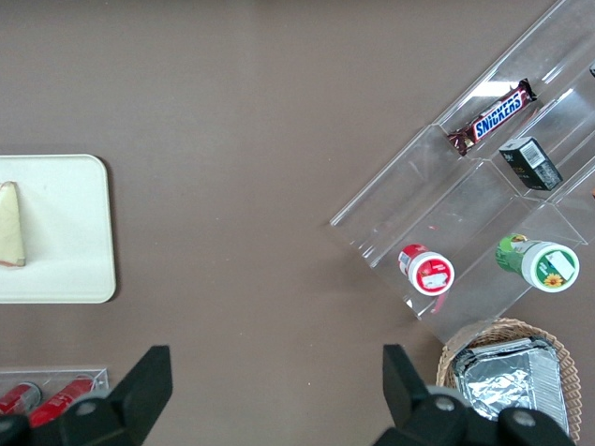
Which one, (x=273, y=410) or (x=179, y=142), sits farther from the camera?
(x=273, y=410)

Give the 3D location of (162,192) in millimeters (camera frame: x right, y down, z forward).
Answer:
(-226, -51, 627)

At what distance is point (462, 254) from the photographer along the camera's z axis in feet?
1.99

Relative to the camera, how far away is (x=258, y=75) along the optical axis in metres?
0.59

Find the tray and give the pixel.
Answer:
[63, 270]

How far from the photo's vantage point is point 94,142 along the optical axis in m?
0.62

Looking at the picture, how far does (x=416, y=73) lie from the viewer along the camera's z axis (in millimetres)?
579

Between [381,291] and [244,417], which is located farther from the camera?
[244,417]

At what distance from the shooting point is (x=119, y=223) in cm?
63.6

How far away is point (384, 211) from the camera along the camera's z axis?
1.999 feet

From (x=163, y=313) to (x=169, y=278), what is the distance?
6.4 cm

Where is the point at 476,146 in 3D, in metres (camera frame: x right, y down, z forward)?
(0.270, -0.115, 0.559)

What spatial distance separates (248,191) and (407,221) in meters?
0.27

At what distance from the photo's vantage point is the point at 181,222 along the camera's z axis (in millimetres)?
632

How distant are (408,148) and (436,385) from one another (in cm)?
39.2

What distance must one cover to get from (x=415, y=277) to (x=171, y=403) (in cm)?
51.2

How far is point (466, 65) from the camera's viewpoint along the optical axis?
0.57 meters
